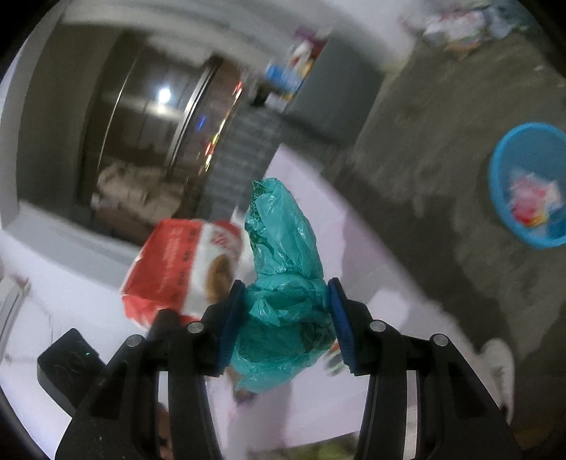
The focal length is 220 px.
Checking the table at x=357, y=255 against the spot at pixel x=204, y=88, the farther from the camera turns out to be the spot at pixel x=204, y=88.
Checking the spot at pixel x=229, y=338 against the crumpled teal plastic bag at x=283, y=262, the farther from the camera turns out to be the crumpled teal plastic bag at x=283, y=262.
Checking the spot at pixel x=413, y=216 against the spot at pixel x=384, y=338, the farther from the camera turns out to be the spot at pixel x=413, y=216.
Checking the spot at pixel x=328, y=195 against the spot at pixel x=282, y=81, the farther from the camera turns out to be the spot at pixel x=282, y=81.
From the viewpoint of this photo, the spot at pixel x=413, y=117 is 73 cm away.
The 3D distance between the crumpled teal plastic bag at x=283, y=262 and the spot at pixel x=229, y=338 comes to 5 cm.
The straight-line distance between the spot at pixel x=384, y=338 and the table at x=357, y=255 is 17 cm.
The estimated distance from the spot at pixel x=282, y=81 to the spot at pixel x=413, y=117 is 62 cm.
